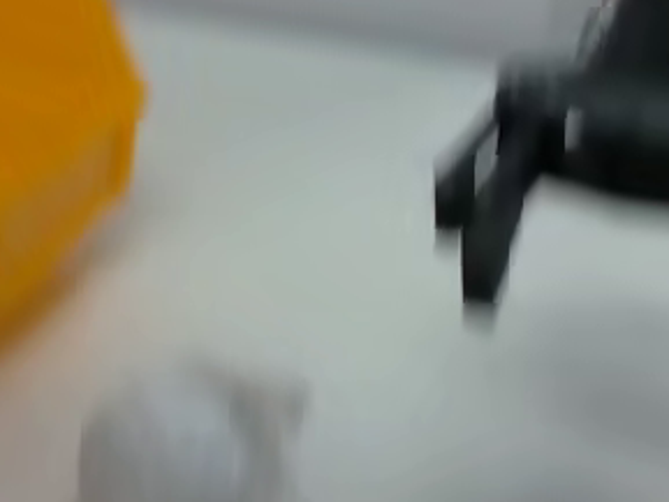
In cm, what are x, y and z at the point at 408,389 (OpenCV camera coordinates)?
(2.5, 4.7, 48.5)

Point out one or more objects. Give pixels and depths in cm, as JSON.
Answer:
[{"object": "paper ball", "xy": [170, 468], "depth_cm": 35.5}]

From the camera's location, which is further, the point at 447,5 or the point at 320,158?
the point at 447,5

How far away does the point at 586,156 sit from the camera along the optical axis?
0.375 metres

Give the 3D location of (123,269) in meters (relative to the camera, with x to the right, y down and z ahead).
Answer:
(-0.081, 0.007, 0.540)

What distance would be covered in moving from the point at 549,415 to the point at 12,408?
0.177 meters

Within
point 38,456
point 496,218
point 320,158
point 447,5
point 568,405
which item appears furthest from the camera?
point 447,5

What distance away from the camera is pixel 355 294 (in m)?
0.545

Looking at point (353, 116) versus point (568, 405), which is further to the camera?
point (353, 116)

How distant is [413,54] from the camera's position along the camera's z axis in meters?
0.858

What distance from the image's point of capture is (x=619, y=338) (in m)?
0.540

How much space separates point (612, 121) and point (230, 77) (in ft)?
1.417

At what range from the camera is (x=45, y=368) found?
463 mm

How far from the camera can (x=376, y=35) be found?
2.961ft

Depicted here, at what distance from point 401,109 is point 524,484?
35.0cm

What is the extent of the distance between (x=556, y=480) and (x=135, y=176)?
0.261m

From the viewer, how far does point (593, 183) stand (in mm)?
382

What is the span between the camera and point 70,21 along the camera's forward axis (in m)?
0.520
